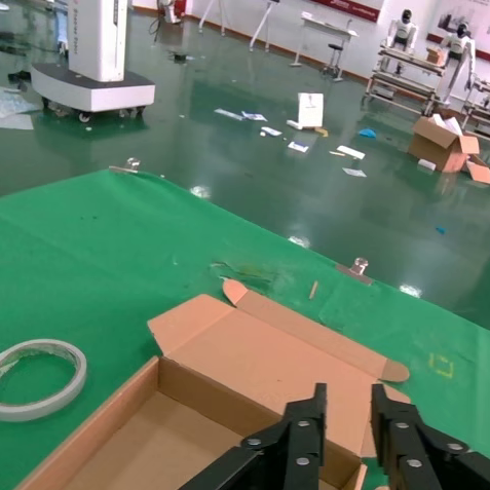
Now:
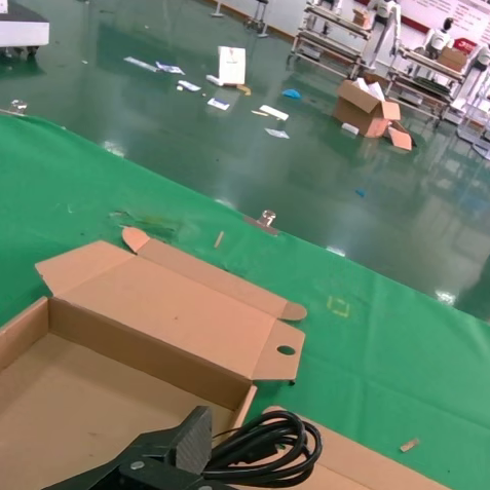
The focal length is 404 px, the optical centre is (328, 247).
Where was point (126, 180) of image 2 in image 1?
[224, 230]
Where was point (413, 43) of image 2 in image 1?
[489, 76]
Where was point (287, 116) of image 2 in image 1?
[363, 155]
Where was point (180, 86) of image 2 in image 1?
[263, 132]
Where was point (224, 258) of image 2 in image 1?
[320, 310]
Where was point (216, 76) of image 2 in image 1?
[295, 121]
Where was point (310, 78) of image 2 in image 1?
[384, 117]
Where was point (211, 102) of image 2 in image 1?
[291, 145]
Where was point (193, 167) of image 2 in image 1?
[275, 208]
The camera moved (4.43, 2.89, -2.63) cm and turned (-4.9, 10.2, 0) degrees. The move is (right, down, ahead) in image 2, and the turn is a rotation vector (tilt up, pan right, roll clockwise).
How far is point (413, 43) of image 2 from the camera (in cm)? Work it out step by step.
In image 1: (489, 76)
Lens distortion: small
With the camera's turn undone = (489, 76) rotated by (4.9, -10.2, 0) degrees = (415, 44)
Parallax in x = 415 - 413 = 2 px, too small to triangulate
Depth ≈ 702.5 cm
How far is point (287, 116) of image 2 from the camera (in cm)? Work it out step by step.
In image 1: (363, 155)
Lens distortion: small
With the camera's turn undone = (363, 155) rotated by (4.9, -10.2, 0) degrees = (291, 118)
Parallax in x = 291 - 287 = 4 px, too small to triangulate
Depth ≈ 410.7 cm
